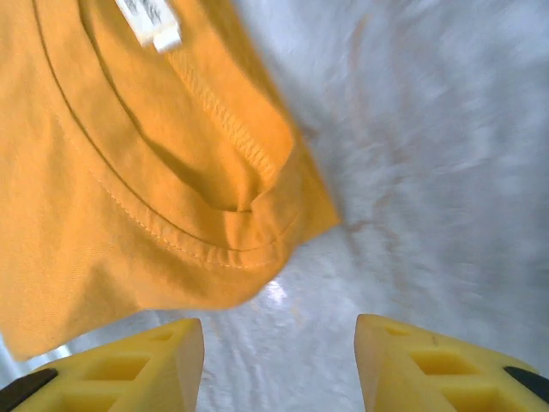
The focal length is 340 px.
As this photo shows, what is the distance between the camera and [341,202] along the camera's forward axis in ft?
0.49

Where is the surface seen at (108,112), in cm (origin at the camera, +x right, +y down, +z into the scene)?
(-6.3, -3.5, 12.5)

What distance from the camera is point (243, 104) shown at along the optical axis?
0.13 meters

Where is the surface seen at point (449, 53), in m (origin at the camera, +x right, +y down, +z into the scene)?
(0.067, -0.059, 0.128)

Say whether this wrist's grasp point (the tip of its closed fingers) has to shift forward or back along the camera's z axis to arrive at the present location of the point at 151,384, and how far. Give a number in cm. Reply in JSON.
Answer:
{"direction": "back", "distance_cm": 3.3}

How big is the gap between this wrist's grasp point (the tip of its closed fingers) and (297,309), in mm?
71

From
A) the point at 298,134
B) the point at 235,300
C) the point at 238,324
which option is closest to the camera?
the point at 235,300

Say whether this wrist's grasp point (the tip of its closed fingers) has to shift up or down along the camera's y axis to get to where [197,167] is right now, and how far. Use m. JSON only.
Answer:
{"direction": "up", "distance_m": 0.051}

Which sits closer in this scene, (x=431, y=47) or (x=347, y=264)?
(x=431, y=47)

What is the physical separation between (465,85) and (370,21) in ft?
0.15

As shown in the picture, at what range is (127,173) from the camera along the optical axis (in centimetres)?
12.5

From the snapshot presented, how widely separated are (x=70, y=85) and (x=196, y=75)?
4.6cm

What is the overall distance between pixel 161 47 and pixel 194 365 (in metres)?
0.11

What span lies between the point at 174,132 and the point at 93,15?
0.05m

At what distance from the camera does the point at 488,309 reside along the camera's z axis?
5.42 inches

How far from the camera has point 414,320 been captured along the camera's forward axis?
0.483 feet

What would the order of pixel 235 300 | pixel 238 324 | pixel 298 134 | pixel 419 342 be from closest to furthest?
pixel 419 342 → pixel 235 300 → pixel 298 134 → pixel 238 324

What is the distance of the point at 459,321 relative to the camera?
142 millimetres

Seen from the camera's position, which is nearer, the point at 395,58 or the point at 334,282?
the point at 395,58

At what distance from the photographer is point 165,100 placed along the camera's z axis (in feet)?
0.42

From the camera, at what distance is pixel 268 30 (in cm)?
14.6

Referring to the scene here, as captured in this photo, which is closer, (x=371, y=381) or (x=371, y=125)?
(x=371, y=381)

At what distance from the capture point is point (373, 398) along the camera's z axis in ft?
0.26

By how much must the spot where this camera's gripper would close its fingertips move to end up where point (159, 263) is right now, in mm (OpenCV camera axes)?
(-44, -14, 30)

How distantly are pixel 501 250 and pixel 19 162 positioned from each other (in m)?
0.19

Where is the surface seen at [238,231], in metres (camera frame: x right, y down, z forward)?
(-0.014, 0.010, 0.129)

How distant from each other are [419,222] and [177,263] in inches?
3.92
